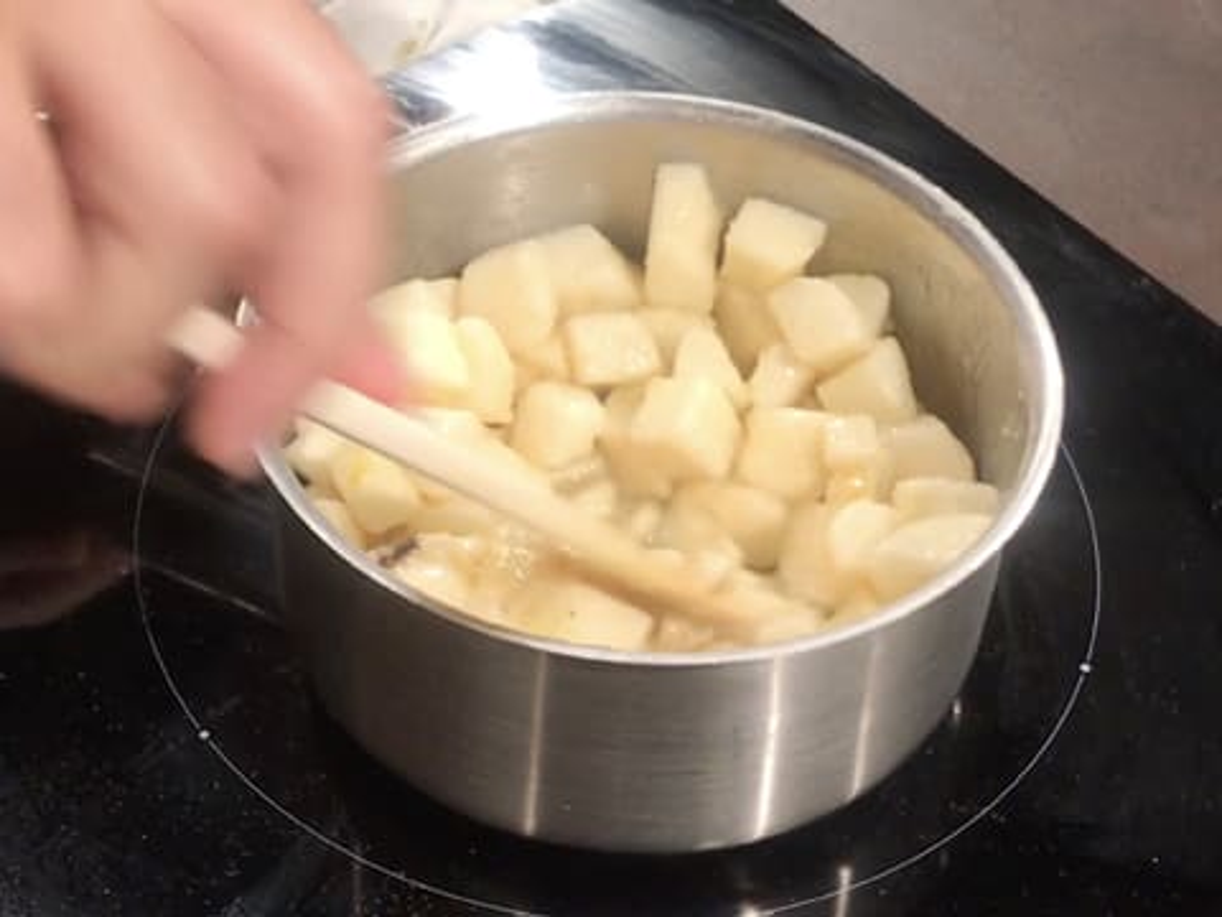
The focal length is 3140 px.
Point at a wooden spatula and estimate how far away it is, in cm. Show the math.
Position in the image: (487, 487)
Edge pixels: (182, 324), (747, 625)
Span in pixels = sqrt((747 - 182)**2 + (625 - 324)**2) = 640 px
Real span ~ 13.4 cm
Distance from the camera = focal length * real span / span in pixels = 3140 * 13.4 / 640 = 65.7 cm
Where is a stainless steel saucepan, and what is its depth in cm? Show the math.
Position in the image: (683, 706)
Edge pixels: (538, 836), (836, 133)
Span in pixels = sqrt((836 - 538)**2 + (836 - 133)**2) = 764 px
Real span ~ 16.1 cm
Distance from the camera = focal length * real span / span in pixels = 3140 * 16.1 / 764 = 66.2 cm
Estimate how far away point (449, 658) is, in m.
0.63
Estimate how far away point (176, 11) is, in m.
0.59
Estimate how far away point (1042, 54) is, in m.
0.90
